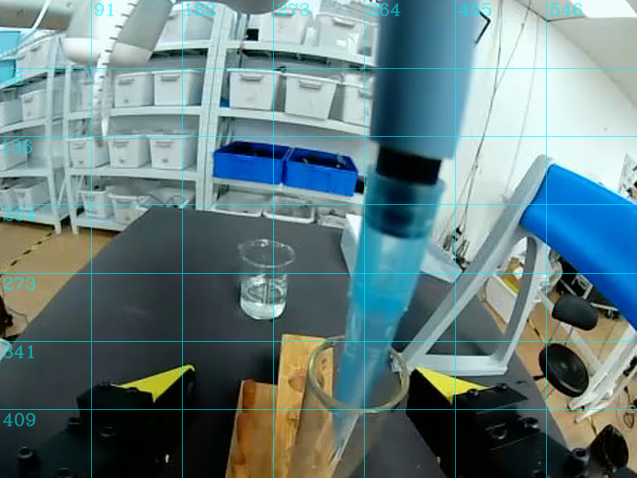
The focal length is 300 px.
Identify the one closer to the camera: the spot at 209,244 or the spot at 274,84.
spot at 209,244
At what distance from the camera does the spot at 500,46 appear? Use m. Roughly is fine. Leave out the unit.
1.8
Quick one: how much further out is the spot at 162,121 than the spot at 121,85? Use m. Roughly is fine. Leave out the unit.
0.5
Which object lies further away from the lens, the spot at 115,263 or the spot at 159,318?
spot at 115,263
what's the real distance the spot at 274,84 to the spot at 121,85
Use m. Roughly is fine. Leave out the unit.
1.1
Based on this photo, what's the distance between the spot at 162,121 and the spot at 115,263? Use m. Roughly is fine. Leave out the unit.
2.0
